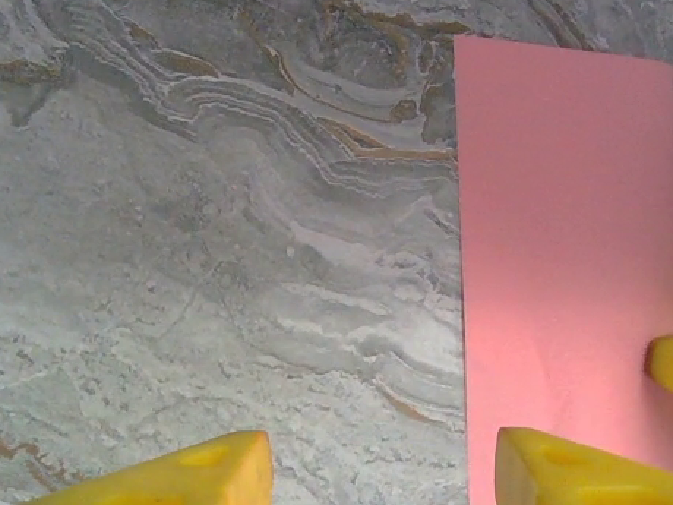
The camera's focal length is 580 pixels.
Q: Find the depth of the spot at 161,205.
A: Around 15.1 cm.
Q: Estimate the distance between the camera and the spot at 37,157.
A: Around 14.1 cm.
Q: Is the camera closer to the spot at 498,232 than to the spot at 302,479?
A: No.
Q: Looking at this photo, would you say the spot at 515,147 is nearer to the camera than the spot at 94,110?
A: No.
Q: Camera distance of the spot at 166,85?
A: Around 15.2 cm.
Q: Estimate, in the real 3D scene, the distance from the spot at 94,110 to the spot at 302,479.
A: Around 11.2 cm.
